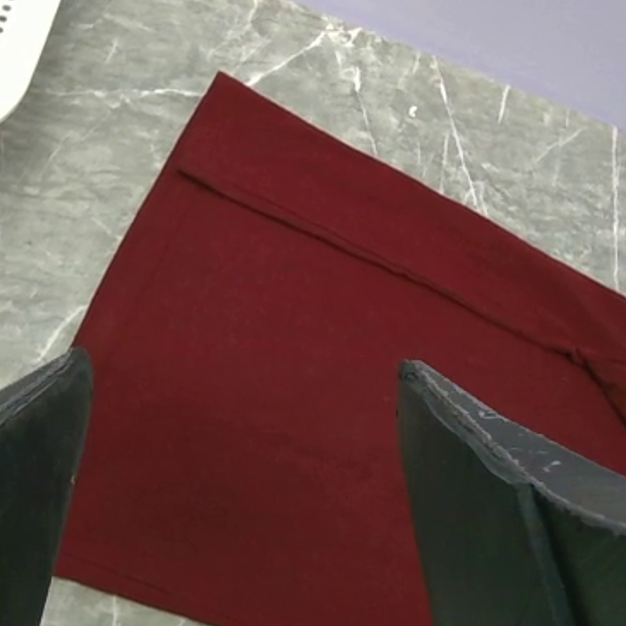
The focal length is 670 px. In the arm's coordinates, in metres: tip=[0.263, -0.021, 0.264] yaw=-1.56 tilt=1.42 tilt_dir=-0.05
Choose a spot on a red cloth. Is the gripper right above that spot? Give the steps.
Red cloth: at (283, 266)
Where the gripper would land: (74, 548)
Error right in the image ≈ 0.117 m
Error up in the image ≈ 0.200 m
Image right, in the arm's axes = (cos(yaw), sin(yaw)) = (cos(-1.56), sin(-1.56)) = (0.011, -1.000)
Image up, in the arm's axes = (-sin(yaw), cos(yaw)) = (1.000, 0.011)
Move = error right × image right + error up × image up = 0.117 × (0.011, -1.000) + 0.200 × (1.000, 0.011) = (0.201, -0.115) m
Goal = tip + move = (0.263, -0.021) + (0.201, -0.115) = (0.464, -0.136) m
Length of the move = √(0.201² + (-0.115)²) = 0.232 m
Lined up (within 0.02 m)? 0.232 ≥ 0.02, so no
